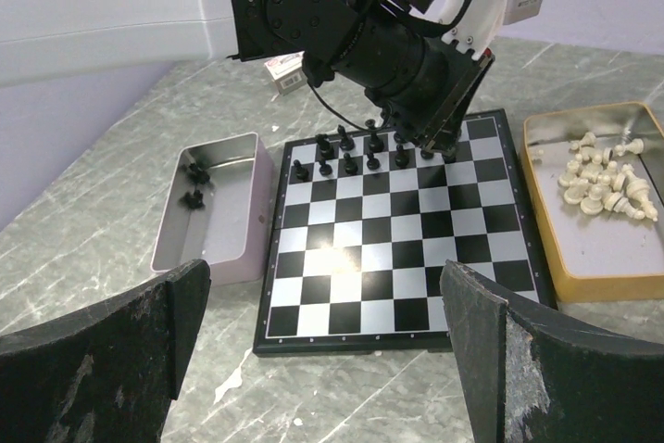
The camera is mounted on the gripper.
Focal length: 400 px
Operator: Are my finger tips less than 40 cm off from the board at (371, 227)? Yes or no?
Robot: Yes.
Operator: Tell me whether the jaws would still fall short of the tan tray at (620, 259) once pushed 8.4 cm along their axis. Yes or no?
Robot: Yes.
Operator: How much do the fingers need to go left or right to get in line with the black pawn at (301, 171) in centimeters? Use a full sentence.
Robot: The left/right gap between the gripper fingers and the black pawn at (301, 171) measures 4.3 cm to the left.
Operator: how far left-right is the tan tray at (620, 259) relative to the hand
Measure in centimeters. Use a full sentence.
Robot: Measured sideways from the fingers, the position of the tan tray at (620, 259) is 26.3 cm to the right.
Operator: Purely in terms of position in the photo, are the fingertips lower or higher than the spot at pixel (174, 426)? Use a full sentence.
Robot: In the photo, the fingertips appear higher than the spot at pixel (174, 426).
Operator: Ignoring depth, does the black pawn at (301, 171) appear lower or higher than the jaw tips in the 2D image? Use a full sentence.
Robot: The black pawn at (301, 171) is higher in the 2D image.
